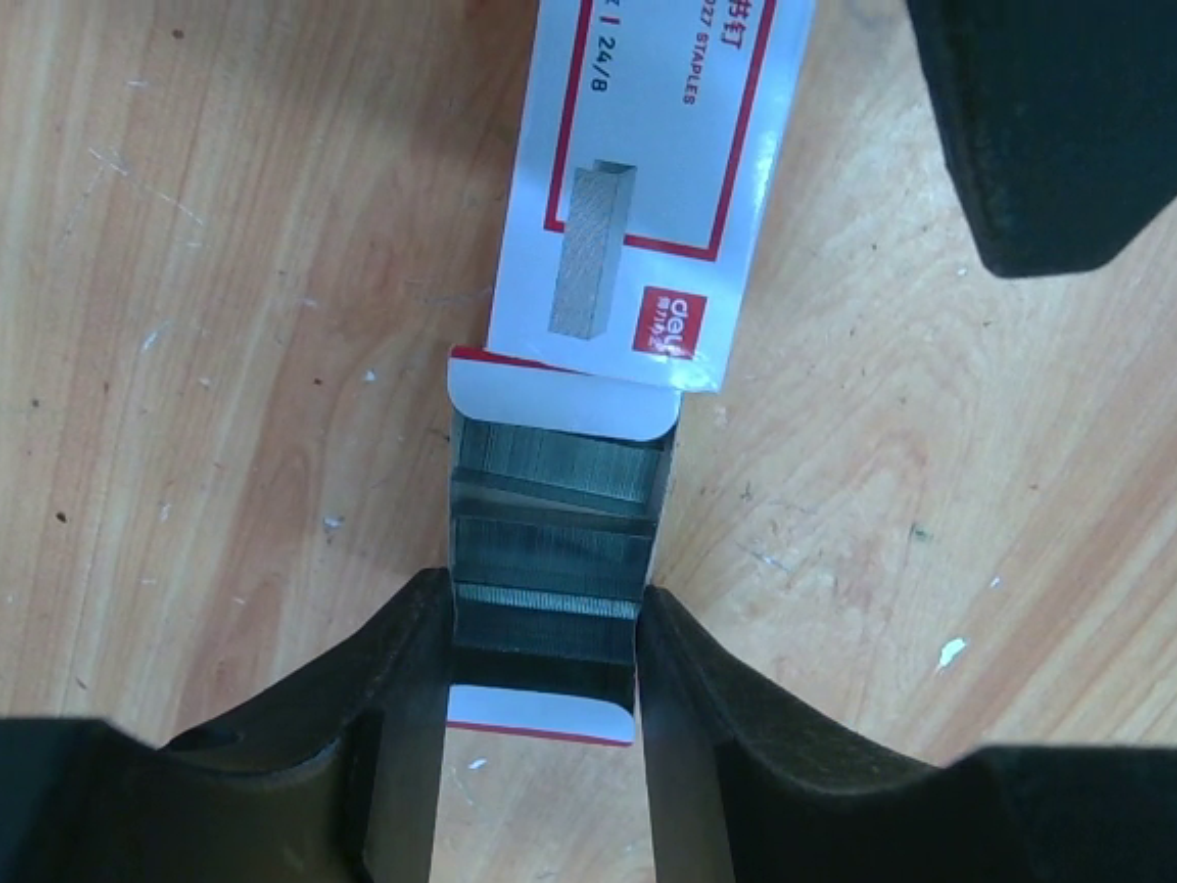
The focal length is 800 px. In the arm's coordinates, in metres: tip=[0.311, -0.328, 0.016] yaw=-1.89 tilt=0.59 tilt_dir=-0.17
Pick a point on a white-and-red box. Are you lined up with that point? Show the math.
White-and-red box: pixel (671, 90)
Where the gripper would land: (546, 597)
Error right in the image ≈ 0.017 m
Error up in the image ≈ 0.085 m
Image right, in the arm's axes = (cos(yaw), sin(yaw)) = (cos(-1.89), sin(-1.89)) = (-0.314, -0.949)
Image up, in the arm's axes = (-sin(yaw), cos(yaw)) = (0.949, -0.314)
Move = error right × image right + error up × image up = 0.017 × (-0.314, -0.949) + 0.085 × (0.949, -0.314) = (0.075, -0.043) m
Target = tip + move = (0.311, -0.328) + (0.075, -0.043) = (0.386, -0.371) m
Distance to move = √(0.075² + (-0.043)²) = 0.086 m
Lined up (within 0.02 m)? 0.086 ≥ 0.02, so no
